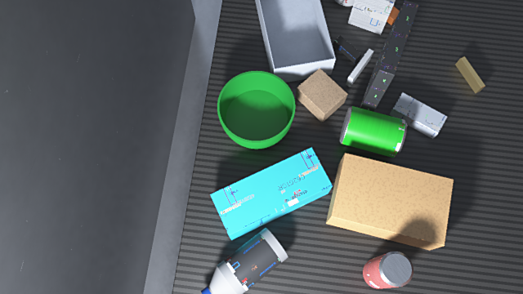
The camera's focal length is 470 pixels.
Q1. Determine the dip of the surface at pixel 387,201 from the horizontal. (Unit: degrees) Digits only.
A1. 0

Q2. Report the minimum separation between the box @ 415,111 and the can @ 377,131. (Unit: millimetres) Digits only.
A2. 17

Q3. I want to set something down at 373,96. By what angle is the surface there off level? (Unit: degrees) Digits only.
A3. 90

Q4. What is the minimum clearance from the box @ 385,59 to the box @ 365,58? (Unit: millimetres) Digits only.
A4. 14

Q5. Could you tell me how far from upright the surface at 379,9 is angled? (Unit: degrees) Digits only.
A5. 0

